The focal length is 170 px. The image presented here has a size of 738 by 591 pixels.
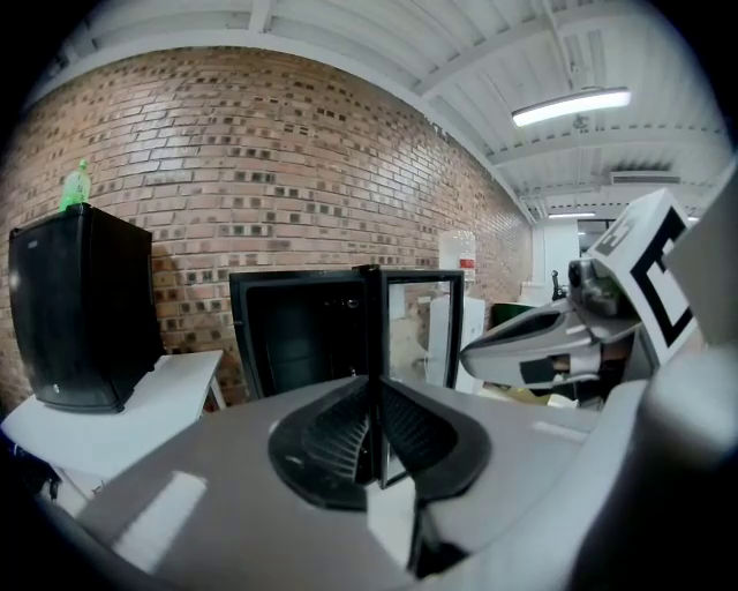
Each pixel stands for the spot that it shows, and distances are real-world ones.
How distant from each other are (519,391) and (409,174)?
1842mm

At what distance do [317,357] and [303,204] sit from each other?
0.700 metres

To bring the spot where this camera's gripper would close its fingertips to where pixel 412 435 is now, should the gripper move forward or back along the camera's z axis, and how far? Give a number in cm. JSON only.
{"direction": "back", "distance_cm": 3.1}

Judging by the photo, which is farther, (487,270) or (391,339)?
(487,270)

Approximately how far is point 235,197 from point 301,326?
0.609 meters

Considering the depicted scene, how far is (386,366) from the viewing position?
486 mm

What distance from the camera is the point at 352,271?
47.5 centimetres

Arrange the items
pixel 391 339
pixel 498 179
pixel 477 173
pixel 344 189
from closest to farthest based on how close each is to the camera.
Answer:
pixel 391 339 < pixel 344 189 < pixel 477 173 < pixel 498 179

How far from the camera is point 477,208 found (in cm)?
162.8

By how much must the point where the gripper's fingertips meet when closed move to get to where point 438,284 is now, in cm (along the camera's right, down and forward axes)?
(23.4, -8.6, 50.8)

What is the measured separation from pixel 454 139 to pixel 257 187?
1.912 meters

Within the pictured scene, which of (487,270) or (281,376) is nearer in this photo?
(281,376)

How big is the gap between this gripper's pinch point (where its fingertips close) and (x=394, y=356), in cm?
46.2

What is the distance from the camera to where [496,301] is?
6.946 ft

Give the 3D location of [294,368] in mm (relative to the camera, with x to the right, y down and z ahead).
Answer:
(-344, 331, 692)

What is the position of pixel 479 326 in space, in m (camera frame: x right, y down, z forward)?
(0.705, 0.217, 1.043)

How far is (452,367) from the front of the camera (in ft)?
2.156

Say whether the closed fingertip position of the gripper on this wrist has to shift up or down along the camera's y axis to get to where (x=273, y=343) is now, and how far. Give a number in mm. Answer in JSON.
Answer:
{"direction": "down", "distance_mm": 150}

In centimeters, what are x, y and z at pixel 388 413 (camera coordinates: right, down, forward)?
(1.0, 7.7, 9.9)

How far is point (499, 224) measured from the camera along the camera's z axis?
6.727ft

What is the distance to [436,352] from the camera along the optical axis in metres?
0.649

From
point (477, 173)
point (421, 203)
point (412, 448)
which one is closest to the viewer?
point (412, 448)

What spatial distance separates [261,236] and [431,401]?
80.3 centimetres

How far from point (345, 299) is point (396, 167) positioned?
0.970m

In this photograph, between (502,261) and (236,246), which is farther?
(502,261)

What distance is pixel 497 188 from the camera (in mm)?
2009

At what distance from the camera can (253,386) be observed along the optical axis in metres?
0.345
